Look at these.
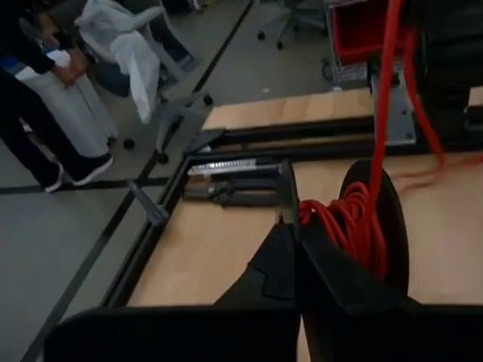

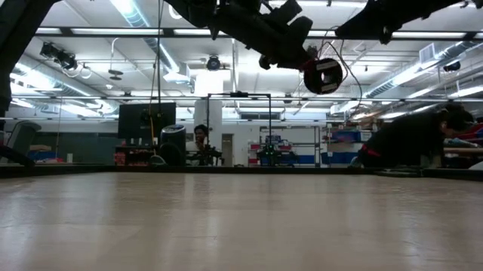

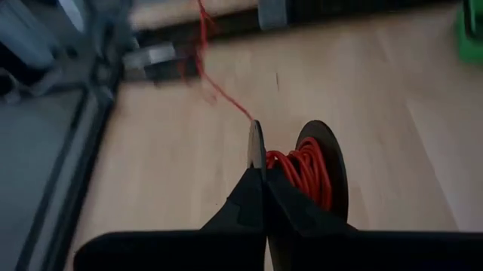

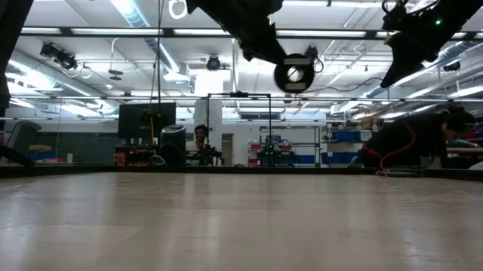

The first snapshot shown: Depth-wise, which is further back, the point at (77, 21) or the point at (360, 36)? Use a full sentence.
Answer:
Between the point at (77, 21) and the point at (360, 36), the object deeper in the scene is the point at (77, 21).
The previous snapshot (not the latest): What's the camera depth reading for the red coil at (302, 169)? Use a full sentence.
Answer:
The red coil at (302, 169) has a depth from the camera of 0.12 m.
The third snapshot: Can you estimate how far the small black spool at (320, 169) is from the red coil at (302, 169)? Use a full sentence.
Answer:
Between the red coil at (302, 169) and the small black spool at (320, 169), the distance is 0.01 m.
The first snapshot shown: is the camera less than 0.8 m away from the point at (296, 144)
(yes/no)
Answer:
Yes
